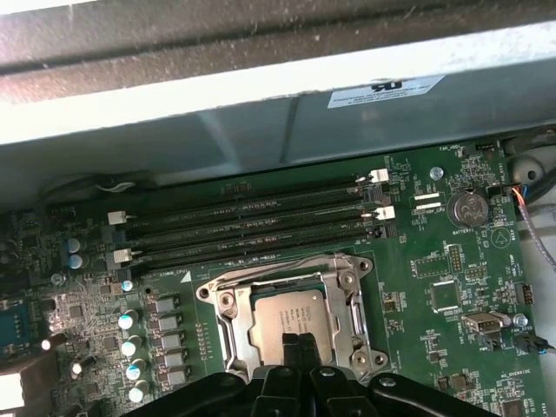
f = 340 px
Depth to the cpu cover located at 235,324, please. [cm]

Approximately 19.3 cm.

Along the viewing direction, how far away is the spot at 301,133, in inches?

Approximately 5.1 in.

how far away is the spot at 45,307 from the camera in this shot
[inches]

Approximately 7.7 in.

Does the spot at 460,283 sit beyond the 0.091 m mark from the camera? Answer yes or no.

Yes.

